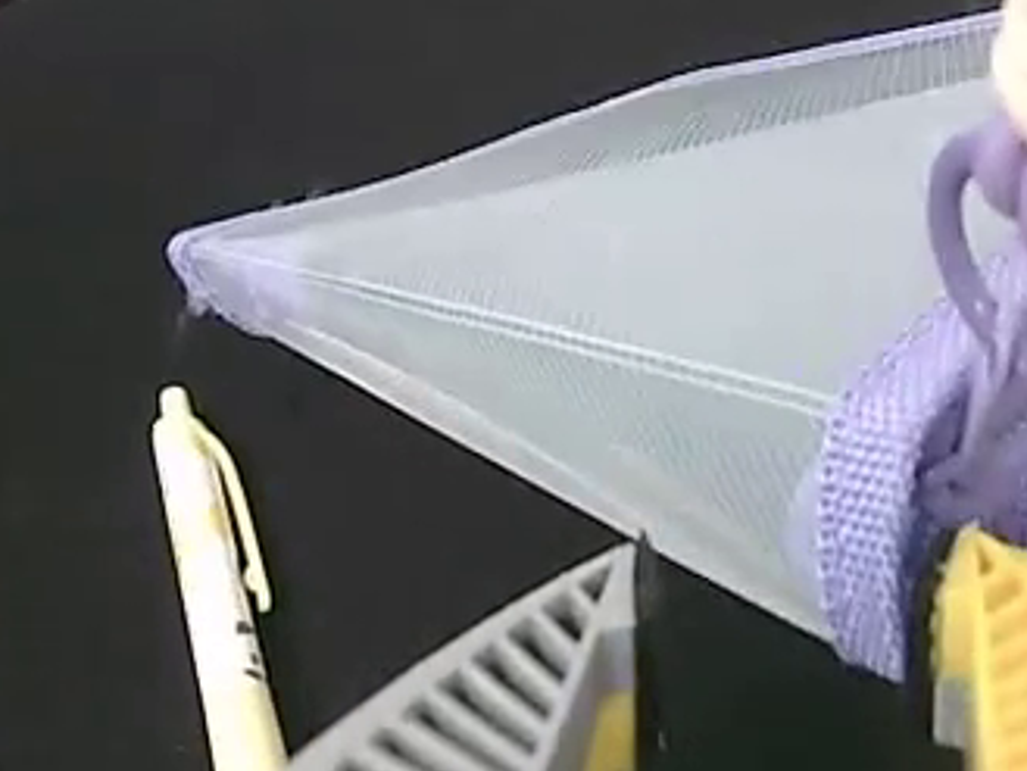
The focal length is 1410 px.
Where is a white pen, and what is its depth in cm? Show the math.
Pixel: (191, 463)
Opposite edges: (185, 603), (268, 588)
Apparent span = √((268 - 185)² + (603 - 588)²) = 84 px
Physical span ≈ 1.6 cm
Distance from the camera = focal length × physical span / apparent span = 1410 × 1.6 / 84 = 26.9 cm
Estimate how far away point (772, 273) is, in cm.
26.0
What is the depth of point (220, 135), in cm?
34.9
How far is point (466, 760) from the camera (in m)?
0.092
